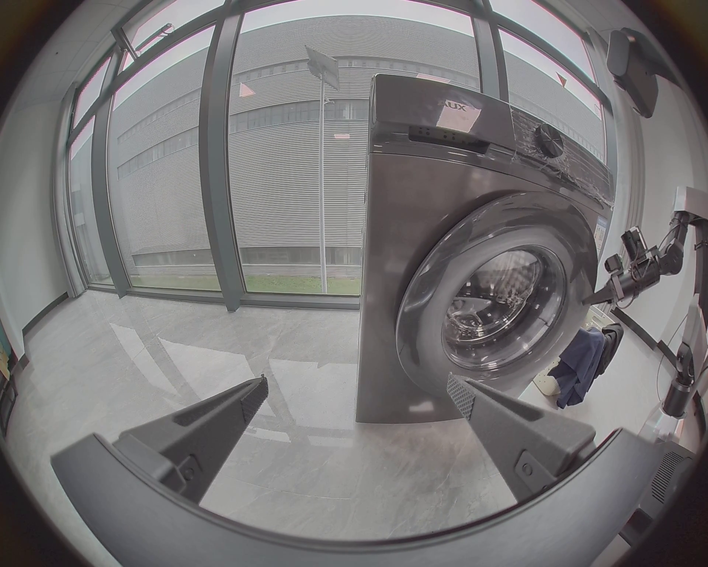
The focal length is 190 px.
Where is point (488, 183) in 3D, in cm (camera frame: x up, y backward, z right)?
(14.8, -22.7, 19.9)

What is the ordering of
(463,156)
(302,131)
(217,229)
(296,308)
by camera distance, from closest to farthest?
(463,156)
(302,131)
(217,229)
(296,308)

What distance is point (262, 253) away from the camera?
1091 mm

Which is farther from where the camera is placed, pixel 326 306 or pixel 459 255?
pixel 326 306

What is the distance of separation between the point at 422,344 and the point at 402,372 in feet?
0.415

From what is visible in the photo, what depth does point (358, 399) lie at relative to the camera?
0.468 meters

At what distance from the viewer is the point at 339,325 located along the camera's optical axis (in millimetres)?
1022

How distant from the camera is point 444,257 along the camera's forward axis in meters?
0.254

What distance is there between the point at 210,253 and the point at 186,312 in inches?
17.17

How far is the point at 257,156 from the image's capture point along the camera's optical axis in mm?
846

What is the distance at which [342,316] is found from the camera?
1.102m

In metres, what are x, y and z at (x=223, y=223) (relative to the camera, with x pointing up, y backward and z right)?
(0.340, -0.927, -0.732)

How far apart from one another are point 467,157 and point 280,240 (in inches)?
40.38

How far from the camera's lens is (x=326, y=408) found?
594 millimetres

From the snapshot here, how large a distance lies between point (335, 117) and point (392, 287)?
3.124 ft

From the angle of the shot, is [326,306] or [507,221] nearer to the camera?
[507,221]

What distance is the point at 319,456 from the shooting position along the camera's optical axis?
441mm

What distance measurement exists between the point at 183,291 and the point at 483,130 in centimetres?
180.8

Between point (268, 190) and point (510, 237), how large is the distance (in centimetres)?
107.8

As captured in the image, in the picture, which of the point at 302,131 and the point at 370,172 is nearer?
the point at 370,172

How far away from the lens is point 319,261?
1.111 metres

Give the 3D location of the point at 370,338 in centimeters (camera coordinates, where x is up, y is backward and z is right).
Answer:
(-10.7, -36.4, 3.2)

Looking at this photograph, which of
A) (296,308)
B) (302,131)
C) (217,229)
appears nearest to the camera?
(302,131)
